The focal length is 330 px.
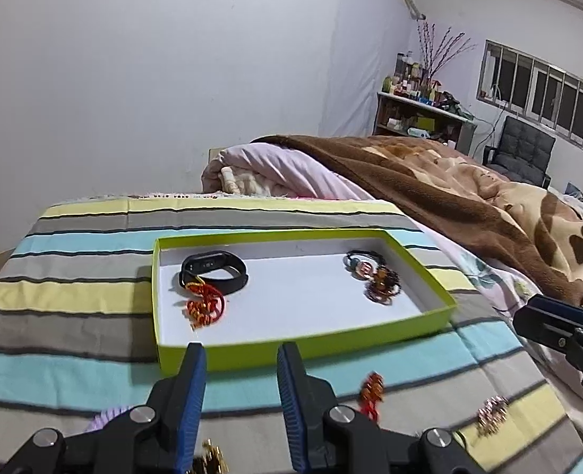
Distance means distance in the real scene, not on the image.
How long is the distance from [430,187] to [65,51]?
1.242 m

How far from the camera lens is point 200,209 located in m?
0.447

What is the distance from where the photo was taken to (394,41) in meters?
2.186

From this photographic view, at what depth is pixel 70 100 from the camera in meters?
0.915

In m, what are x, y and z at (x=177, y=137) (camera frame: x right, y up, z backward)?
(-0.484, 0.442, -1.321)

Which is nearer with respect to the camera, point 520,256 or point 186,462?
point 186,462

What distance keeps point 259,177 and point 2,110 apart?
950 millimetres

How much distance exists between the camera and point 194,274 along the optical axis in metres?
0.285

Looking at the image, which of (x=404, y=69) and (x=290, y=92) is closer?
(x=290, y=92)

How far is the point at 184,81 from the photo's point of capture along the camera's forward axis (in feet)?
4.013

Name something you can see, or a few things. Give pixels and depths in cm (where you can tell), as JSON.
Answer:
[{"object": "red-and-gold charm", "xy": [371, 393], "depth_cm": 22.1}, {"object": "black band", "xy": [212, 264]}, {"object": "beaded cord", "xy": [375, 274]}, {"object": "red charm", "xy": [204, 305], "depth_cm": 26.7}, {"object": "striped cloth", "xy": [75, 364], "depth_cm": 19.3}, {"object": "green tray", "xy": [303, 342]}]

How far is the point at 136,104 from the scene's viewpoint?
111.9cm

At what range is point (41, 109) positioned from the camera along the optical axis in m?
0.846

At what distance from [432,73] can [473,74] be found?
360mm

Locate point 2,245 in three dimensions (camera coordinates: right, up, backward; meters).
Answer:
(-1.108, -0.002, -0.900)

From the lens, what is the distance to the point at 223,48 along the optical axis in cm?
127.7

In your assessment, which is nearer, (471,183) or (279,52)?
(471,183)

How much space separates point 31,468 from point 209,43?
1509 millimetres
